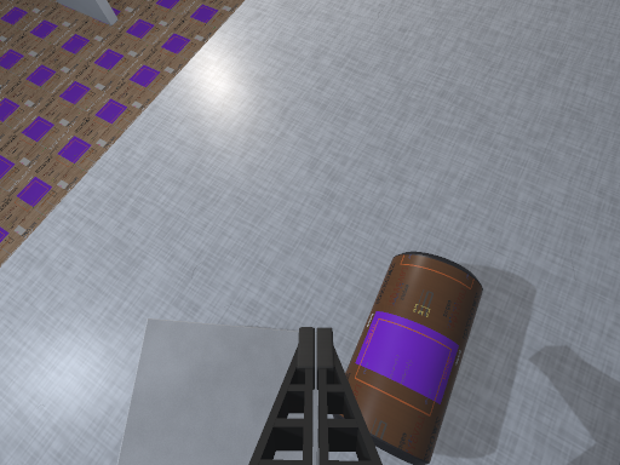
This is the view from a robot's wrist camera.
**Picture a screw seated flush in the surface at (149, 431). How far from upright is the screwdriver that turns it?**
About 26°

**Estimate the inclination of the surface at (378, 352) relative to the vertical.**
About 52°

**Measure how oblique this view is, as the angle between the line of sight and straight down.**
About 22°

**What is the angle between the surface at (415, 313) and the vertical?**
About 76°

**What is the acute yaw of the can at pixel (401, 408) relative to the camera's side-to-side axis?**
About 64°

